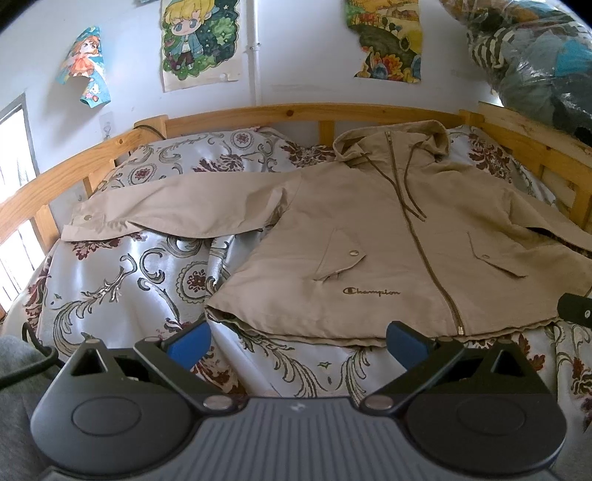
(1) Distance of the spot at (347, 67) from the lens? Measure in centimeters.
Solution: 68.0 centimeters.
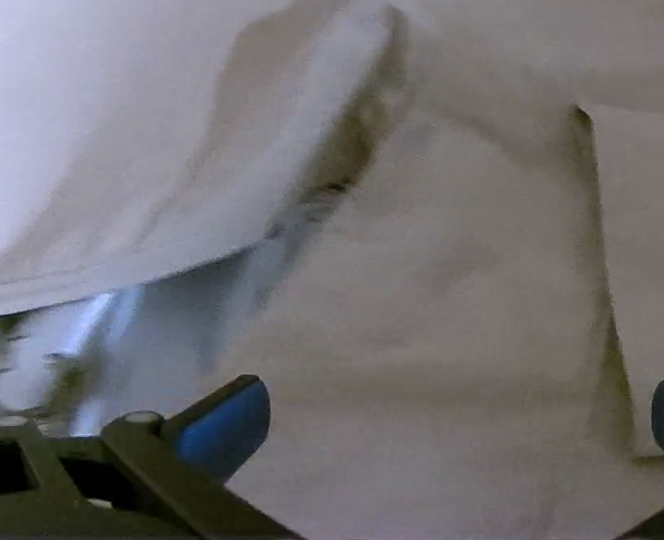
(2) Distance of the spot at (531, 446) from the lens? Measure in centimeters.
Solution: 15.2 centimeters.
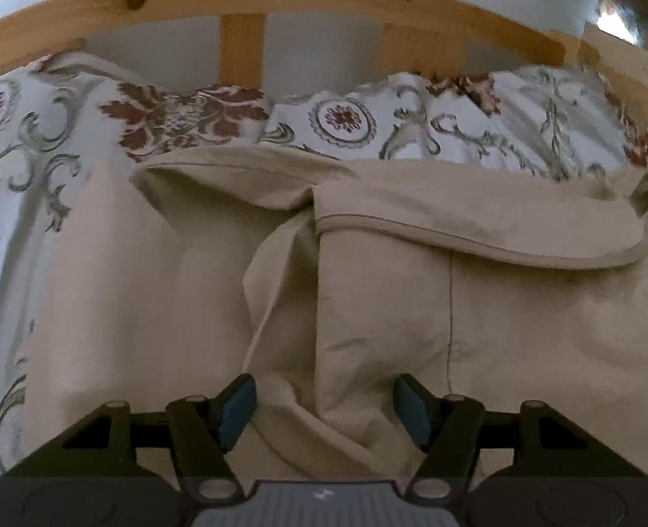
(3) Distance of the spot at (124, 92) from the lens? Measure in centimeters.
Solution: 26.7 centimeters.
